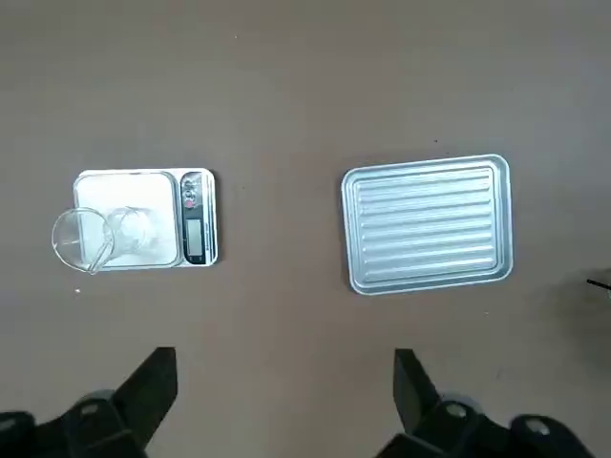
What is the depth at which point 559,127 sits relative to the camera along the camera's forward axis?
0.565m

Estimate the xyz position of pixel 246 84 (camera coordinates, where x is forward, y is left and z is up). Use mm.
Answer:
(551, 90, 224)

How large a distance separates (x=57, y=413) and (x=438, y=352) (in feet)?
2.074

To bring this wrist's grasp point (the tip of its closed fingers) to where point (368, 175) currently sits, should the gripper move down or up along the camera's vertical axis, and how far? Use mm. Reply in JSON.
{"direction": "up", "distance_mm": 140}

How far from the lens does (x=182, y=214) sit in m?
0.557

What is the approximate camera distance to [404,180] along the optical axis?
568 millimetres

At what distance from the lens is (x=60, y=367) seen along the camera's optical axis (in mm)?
595

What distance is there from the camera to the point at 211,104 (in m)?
0.553

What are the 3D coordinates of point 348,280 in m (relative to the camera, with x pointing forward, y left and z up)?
(0.589, -0.066, -0.073)

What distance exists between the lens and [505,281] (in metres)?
0.593

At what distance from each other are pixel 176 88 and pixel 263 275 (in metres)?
0.312

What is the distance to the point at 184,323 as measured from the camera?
0.591m

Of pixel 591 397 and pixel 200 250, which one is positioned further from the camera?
pixel 591 397

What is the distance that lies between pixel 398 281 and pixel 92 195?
1.595 feet

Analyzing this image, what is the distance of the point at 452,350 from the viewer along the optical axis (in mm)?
605

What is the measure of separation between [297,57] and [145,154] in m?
0.270

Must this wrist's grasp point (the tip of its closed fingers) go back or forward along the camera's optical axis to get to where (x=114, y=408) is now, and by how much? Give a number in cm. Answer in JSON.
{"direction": "back", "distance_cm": 5.8}

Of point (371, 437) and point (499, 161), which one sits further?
point (371, 437)

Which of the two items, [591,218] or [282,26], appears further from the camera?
[591,218]

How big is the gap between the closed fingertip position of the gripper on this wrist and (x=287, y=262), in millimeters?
428

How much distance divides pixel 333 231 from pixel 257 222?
0.119 meters

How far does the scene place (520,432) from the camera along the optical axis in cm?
8.8

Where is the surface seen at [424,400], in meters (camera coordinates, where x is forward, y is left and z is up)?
(0.105, -0.033, -0.047)

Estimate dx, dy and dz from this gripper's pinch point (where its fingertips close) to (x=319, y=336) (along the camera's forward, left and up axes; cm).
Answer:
(44.2, -2.8, -11.4)
